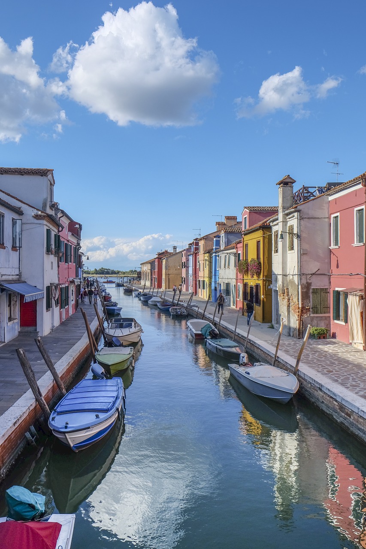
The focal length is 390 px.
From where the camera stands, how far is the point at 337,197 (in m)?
18.7

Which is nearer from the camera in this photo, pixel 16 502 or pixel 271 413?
pixel 16 502

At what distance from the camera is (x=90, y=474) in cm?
927

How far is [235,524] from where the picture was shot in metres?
7.27

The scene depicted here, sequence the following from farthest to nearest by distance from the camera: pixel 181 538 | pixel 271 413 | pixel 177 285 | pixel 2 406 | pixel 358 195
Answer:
pixel 177 285, pixel 358 195, pixel 271 413, pixel 2 406, pixel 181 538

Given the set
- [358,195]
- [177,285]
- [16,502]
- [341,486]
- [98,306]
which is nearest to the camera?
[16,502]

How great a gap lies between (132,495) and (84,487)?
1.25 meters

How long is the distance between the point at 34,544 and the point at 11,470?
4421 millimetres

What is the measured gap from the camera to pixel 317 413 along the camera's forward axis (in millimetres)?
12500

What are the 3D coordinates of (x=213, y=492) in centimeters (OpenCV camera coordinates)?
(64, 465, 829)

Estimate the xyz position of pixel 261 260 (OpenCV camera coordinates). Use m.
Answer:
(5.48, -1.00, 27.02)

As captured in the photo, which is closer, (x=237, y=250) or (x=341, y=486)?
(x=341, y=486)

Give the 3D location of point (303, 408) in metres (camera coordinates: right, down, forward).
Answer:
(4.09, 4.55, 13.20)

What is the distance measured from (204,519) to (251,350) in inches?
537

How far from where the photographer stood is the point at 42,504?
6.15m

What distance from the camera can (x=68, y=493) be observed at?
8.46 metres

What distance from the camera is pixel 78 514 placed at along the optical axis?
7668 mm

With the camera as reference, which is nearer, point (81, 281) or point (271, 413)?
point (271, 413)

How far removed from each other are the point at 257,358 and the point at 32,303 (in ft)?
39.0

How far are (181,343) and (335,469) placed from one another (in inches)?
685

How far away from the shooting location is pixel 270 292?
2658cm

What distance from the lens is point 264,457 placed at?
9.98 m

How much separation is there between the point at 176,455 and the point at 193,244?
49.9m
